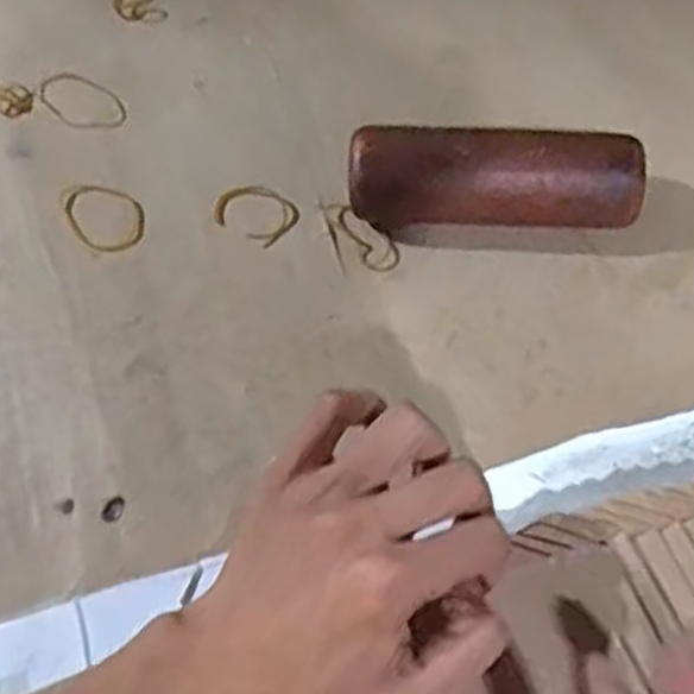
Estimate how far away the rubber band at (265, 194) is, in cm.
49.7
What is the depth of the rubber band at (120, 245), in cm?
48.8
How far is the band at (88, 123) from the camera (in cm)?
52.7
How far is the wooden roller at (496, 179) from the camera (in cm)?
47.9
